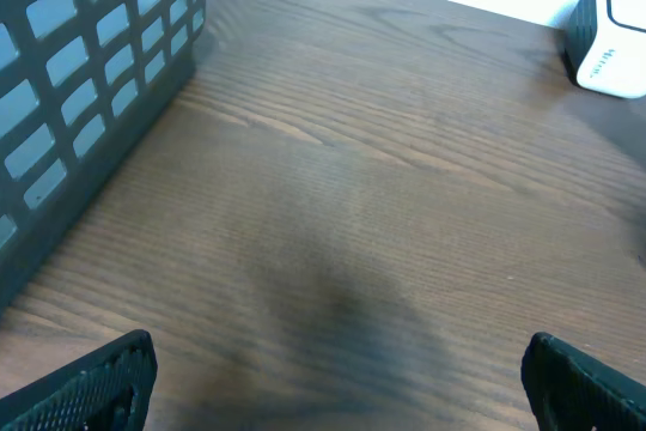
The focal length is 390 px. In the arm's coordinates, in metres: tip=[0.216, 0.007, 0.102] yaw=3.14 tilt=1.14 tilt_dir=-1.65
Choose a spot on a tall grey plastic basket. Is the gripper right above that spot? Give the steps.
Tall grey plastic basket: at (72, 67)
Spot straight below the gripper: below the image
Gap right in the image ≈ -0.116 m
Gap up in the image ≈ 0.124 m
Image right, in the arm's axes = (cos(yaw), sin(yaw)) = (cos(3.14), sin(3.14)) = (-1.000, 0.002)
Image up, in the arm's axes = (-sin(yaw), cos(yaw)) = (-0.002, -1.000)
Move = gap right × image right + gap up × image up = -0.116 × (-1.000, 0.002) + 0.124 × (-0.002, -1.000) = (0.116, -0.124) m
New position = tip + move = (0.216, 0.007) + (0.116, -0.124) = (0.332, -0.117) m
Distance to move = √(0.116² + (-0.124)²) = 0.170 m
Lined up (within 0.02 m)? 0.170 ≥ 0.02, so no
